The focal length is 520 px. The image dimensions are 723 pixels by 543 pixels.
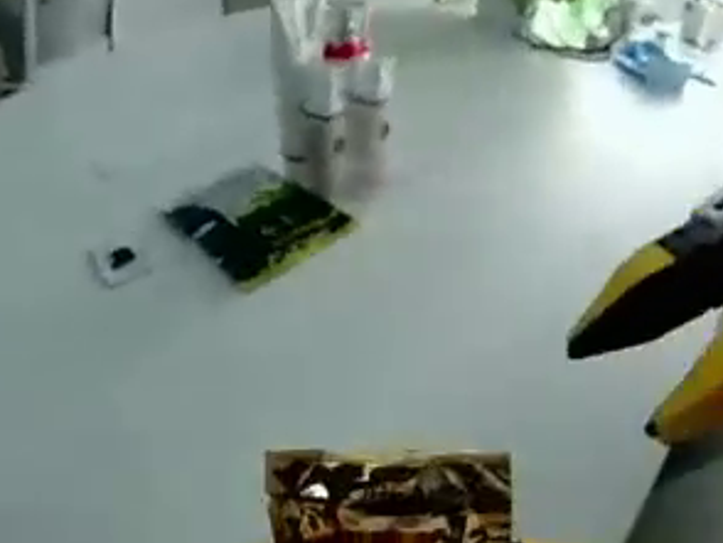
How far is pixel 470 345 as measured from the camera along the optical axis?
330 millimetres

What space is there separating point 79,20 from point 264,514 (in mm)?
1989

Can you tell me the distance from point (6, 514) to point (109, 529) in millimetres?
75

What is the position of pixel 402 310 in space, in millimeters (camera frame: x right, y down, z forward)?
(28, 27, 355)

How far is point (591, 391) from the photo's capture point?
0.973 ft

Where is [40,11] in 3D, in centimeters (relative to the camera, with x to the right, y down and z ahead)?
(-114.4, -93.9, 142.3)

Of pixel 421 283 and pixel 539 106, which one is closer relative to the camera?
pixel 421 283

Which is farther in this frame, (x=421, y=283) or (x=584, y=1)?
(x=584, y=1)

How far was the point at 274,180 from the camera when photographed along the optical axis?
1.577ft

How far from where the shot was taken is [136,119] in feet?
2.106

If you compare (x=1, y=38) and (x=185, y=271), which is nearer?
(x=185, y=271)

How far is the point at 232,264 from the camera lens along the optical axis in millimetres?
390

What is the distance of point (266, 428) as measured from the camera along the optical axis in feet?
0.929

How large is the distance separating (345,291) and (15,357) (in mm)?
256

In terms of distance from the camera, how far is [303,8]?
37.9 centimetres

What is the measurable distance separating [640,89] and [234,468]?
849 mm

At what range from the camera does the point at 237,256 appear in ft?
1.300

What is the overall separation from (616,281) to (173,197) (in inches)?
16.45

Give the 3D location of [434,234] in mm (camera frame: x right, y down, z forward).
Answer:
(59, -30, 423)

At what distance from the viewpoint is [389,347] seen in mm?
330

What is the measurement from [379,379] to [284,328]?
7.6cm

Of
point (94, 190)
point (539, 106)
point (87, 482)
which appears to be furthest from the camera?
point (539, 106)

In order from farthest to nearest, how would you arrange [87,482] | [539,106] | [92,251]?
[539,106]
[92,251]
[87,482]
